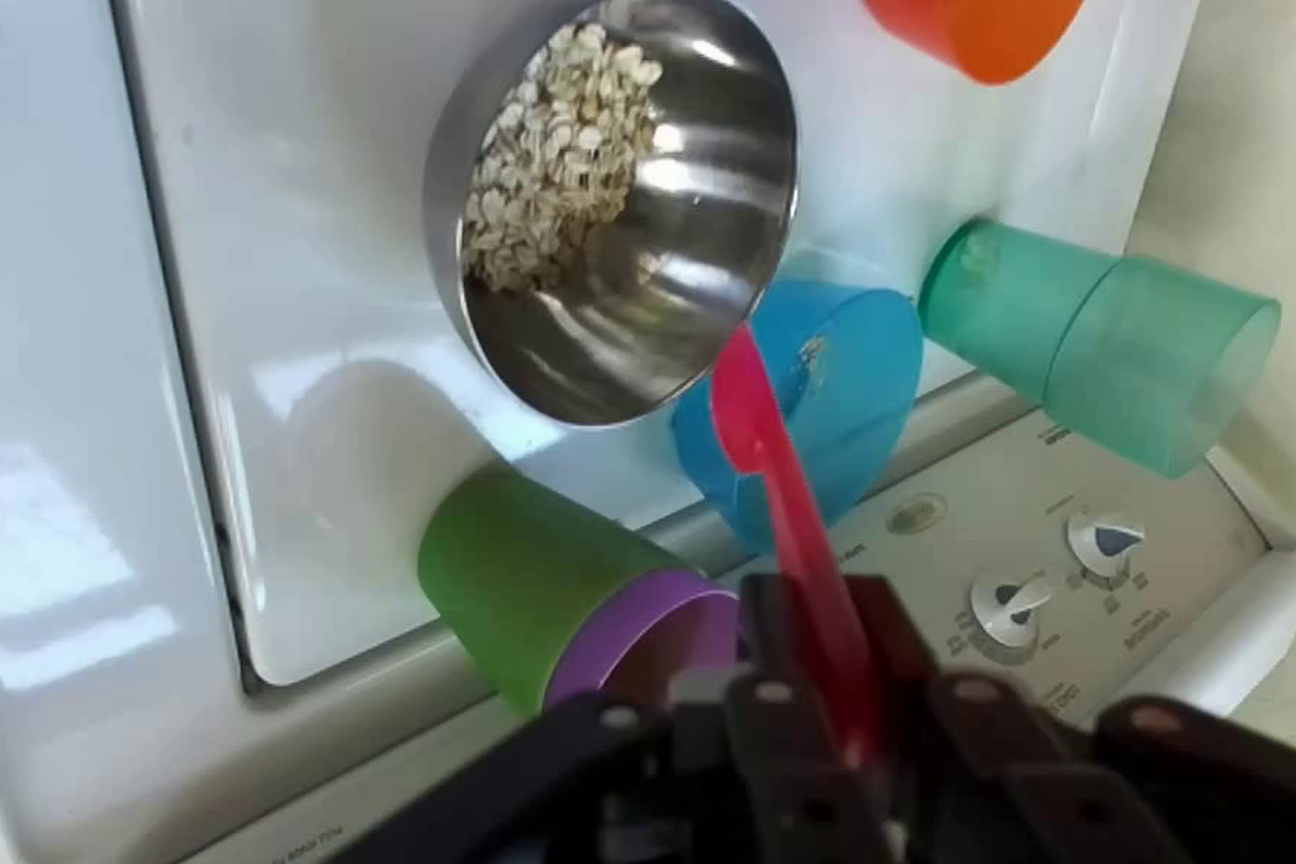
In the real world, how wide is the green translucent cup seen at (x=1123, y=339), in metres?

0.08 m

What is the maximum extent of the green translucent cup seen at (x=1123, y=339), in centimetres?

15 cm

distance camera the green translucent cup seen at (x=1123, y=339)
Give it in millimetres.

461 mm

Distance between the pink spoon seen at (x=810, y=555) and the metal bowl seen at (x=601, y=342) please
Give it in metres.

0.19 m

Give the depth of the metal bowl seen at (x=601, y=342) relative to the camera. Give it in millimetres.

345 mm

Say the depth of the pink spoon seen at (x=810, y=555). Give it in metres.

0.17 m

